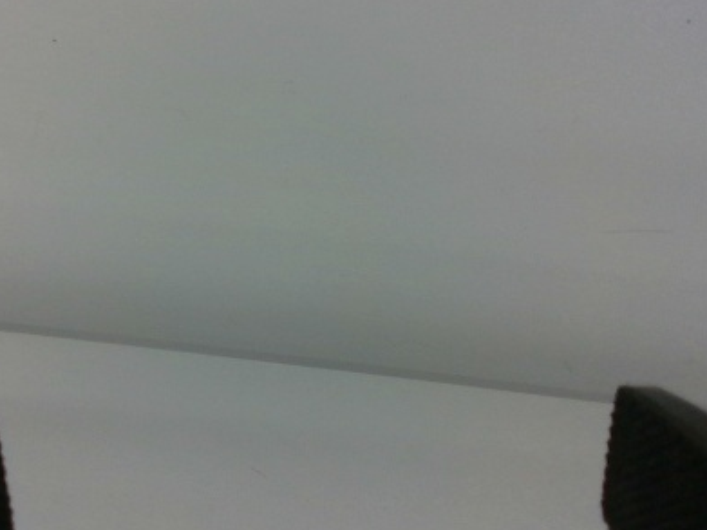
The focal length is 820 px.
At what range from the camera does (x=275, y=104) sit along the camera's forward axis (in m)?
0.587

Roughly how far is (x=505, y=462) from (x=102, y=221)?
1.102 ft

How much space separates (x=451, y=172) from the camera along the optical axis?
0.619 metres

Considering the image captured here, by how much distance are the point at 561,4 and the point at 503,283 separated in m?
0.208

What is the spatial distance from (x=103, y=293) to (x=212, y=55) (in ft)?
0.670

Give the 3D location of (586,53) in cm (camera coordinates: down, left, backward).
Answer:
(-14.9, -16.3, -59.7)

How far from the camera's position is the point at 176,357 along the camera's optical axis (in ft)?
1.959

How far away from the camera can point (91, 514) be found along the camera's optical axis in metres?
0.410

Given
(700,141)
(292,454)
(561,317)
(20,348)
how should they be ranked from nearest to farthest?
1. (292,454)
2. (20,348)
3. (700,141)
4. (561,317)

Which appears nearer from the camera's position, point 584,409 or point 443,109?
point 443,109

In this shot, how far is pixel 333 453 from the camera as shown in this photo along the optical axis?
515mm

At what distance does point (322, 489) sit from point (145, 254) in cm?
24.4

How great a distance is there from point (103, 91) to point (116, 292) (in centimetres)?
15.7

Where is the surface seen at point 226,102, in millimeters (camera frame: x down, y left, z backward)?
(-117, 91, -582)

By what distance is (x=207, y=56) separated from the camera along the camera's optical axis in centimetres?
57.0

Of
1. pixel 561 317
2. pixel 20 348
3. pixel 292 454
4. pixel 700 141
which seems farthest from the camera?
pixel 561 317

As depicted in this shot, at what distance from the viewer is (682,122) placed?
2.040 feet

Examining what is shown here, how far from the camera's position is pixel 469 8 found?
57.7cm

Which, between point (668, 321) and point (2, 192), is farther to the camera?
point (668, 321)

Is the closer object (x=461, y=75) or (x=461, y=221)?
(x=461, y=75)

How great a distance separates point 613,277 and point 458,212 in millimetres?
136

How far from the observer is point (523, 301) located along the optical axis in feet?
2.176

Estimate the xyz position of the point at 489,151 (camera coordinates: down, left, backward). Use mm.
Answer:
(-84, -99, -616)
